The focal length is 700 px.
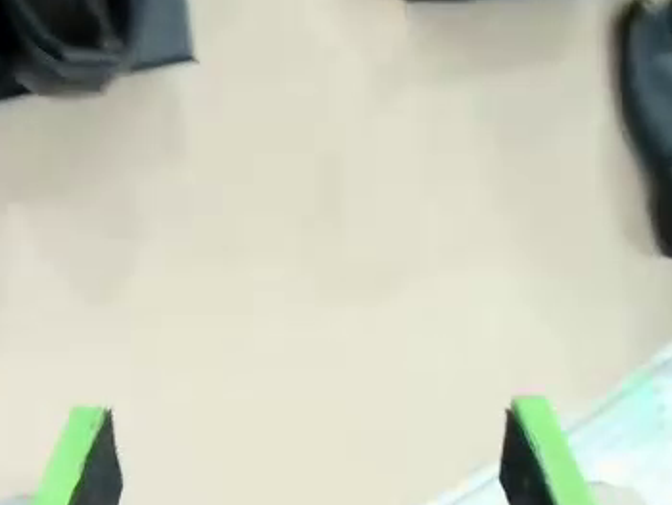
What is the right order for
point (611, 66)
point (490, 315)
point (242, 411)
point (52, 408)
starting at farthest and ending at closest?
point (611, 66) > point (490, 315) > point (242, 411) > point (52, 408)

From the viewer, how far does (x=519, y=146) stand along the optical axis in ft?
1.869

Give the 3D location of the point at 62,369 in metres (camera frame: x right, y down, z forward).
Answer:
(-0.167, 0.073, 0.401)

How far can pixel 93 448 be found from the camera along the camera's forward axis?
126 mm

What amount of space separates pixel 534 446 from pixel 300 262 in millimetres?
364

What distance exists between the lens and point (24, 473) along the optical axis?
38.9cm

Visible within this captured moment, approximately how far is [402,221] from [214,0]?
209 mm

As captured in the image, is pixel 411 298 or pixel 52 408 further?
pixel 411 298

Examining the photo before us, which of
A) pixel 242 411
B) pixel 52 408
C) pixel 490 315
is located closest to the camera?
pixel 52 408

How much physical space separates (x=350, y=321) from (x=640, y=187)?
352 millimetres

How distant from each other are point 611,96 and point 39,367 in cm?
55.1

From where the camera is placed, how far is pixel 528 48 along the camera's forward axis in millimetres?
573

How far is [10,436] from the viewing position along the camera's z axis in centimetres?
38.5

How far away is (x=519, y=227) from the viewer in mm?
573

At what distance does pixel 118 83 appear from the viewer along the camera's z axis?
0.412 metres

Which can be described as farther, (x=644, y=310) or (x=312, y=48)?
(x=644, y=310)

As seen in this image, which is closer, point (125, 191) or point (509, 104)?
point (125, 191)

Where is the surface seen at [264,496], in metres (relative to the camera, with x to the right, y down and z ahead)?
(-0.050, 0.172, 0.469)

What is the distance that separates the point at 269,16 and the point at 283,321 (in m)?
0.210

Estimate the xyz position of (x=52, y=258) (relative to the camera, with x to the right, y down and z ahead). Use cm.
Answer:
(-17.0, 0.4, 39.6)

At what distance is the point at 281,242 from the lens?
1.540 feet

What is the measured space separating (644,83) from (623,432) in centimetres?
48.8

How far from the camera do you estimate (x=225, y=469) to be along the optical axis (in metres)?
0.455
